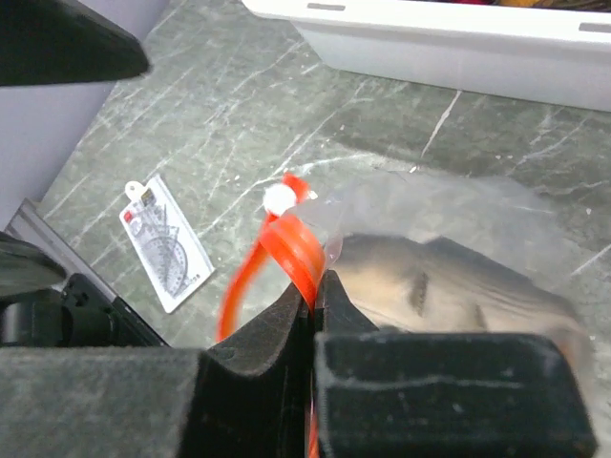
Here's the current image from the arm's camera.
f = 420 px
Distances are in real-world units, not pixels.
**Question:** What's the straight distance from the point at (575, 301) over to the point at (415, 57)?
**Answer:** about 26.0 centimeters

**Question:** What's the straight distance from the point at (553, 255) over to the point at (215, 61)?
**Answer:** about 49.5 centimeters

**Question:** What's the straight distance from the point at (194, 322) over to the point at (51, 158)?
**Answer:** about 39.6 centimeters

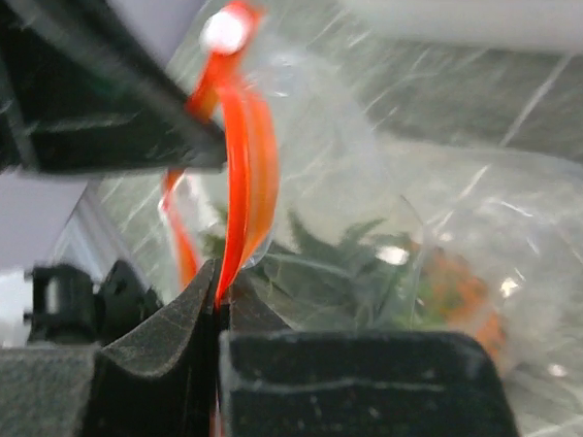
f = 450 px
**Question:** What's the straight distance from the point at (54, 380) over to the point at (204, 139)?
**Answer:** about 14.8 centimeters

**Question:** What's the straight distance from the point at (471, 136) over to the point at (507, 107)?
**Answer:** about 3.2 centimeters

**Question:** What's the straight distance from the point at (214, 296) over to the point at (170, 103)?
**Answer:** about 8.6 centimeters

